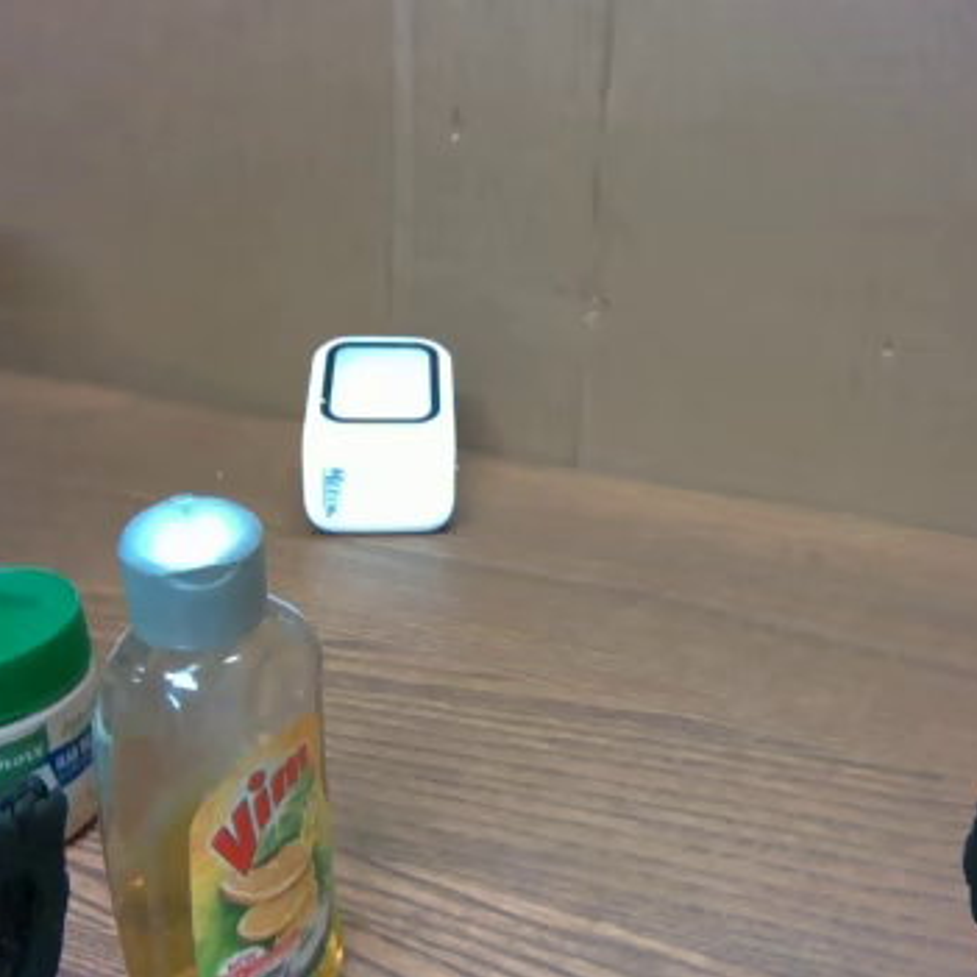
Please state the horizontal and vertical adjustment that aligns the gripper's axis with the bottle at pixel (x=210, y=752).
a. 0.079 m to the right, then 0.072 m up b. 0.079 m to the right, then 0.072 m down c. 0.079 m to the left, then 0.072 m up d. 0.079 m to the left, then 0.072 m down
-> d
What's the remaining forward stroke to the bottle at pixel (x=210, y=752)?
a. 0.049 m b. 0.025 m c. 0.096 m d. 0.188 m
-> c
